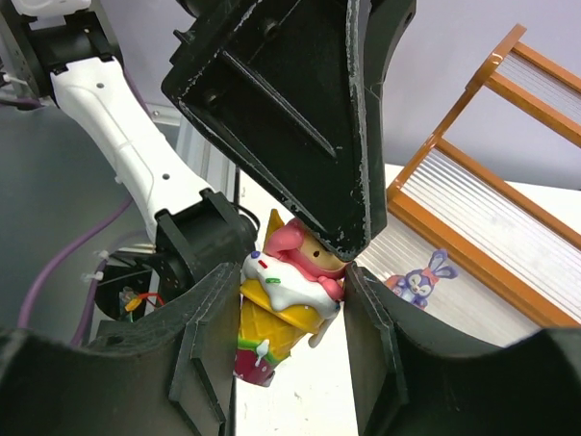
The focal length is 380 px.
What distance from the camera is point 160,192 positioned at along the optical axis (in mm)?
335

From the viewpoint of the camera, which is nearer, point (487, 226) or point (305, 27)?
point (305, 27)

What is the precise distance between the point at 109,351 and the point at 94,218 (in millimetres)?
449

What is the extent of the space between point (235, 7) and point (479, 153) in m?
0.699

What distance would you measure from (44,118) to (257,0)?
0.535 metres

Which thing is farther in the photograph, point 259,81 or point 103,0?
point 103,0

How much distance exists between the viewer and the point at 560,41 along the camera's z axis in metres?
0.512

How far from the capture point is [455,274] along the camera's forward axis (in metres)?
0.453

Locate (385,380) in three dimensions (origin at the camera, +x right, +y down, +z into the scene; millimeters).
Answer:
(19, 33, 78)

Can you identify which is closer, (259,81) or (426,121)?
(259,81)

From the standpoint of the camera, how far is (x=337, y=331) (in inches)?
18.22

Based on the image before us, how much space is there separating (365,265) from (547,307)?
221 mm

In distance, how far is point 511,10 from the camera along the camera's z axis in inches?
18.59

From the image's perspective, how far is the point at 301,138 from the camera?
127mm

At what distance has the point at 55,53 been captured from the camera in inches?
14.17

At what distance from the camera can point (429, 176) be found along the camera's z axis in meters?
0.427

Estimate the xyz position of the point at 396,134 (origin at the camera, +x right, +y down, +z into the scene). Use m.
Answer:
(0.185, -0.145, 0.653)

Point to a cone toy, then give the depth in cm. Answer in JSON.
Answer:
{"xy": [278, 314], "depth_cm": 13.1}
